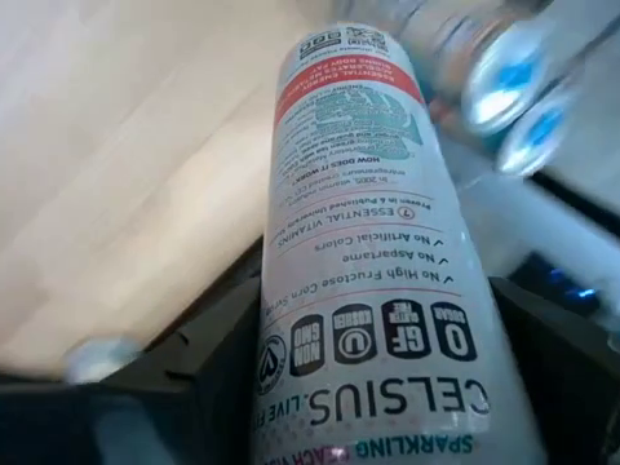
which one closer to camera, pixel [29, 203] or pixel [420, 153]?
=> Pixel [420, 153]
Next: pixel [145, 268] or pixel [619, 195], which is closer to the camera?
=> Pixel [145, 268]
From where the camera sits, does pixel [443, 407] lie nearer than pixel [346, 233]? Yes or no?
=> Yes
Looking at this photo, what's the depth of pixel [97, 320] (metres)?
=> 0.356 metres
